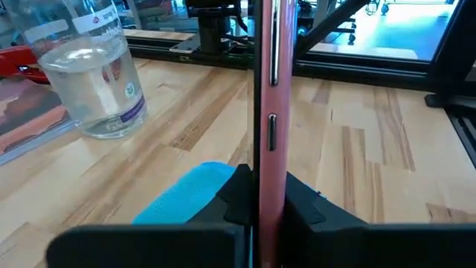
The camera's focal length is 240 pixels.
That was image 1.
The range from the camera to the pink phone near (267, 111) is 2.5 inches.
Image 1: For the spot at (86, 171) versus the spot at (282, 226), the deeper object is the spot at (86, 171).
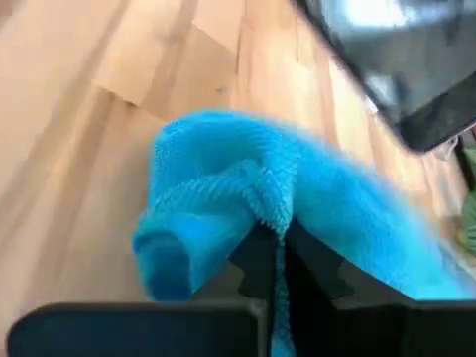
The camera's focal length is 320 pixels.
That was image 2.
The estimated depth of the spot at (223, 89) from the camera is 9.8 inches.
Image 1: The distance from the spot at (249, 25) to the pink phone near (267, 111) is 15.6 inches.
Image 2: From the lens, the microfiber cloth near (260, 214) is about 3.6 inches away.
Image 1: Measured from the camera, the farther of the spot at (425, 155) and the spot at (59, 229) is the spot at (425, 155).
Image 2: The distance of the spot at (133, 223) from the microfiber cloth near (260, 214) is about 3.6 inches.
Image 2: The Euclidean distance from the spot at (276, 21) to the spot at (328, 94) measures 3.9 inches.
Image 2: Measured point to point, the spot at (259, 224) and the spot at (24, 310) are 3.8 inches apart.
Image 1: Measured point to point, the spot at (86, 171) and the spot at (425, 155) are 13.5 inches apart.
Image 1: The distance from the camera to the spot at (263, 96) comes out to 2.5 inches.
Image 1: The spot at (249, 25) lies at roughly 16.3 inches from the camera.
